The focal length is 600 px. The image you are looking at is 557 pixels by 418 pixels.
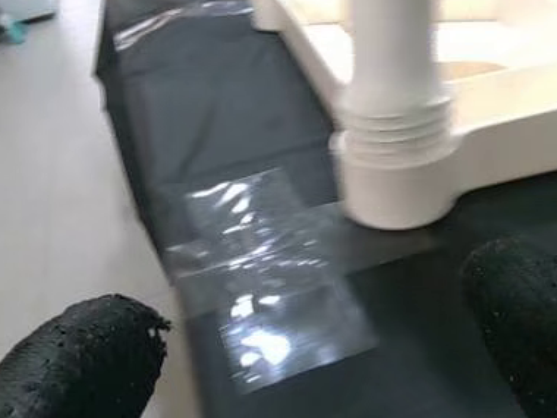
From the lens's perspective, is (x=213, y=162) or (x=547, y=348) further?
(x=213, y=162)

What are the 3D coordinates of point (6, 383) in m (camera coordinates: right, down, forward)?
(-0.032, 0.020, 0.069)

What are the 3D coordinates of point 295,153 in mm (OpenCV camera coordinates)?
(10, -32, 354)

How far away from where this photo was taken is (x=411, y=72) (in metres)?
0.25

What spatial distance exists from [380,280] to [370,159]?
53mm

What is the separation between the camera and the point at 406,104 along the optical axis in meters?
0.25

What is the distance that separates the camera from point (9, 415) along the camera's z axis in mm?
64

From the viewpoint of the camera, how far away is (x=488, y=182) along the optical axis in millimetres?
287

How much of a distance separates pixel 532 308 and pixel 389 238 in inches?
7.58

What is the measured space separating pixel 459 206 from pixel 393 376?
109 millimetres

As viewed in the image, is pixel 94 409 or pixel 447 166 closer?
pixel 94 409

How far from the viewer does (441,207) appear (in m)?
0.27

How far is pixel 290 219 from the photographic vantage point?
298 millimetres

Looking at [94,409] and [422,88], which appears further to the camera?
[422,88]

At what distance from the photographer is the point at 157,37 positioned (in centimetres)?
58.0

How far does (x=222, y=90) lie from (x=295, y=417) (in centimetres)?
30.1

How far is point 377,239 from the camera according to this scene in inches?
10.74
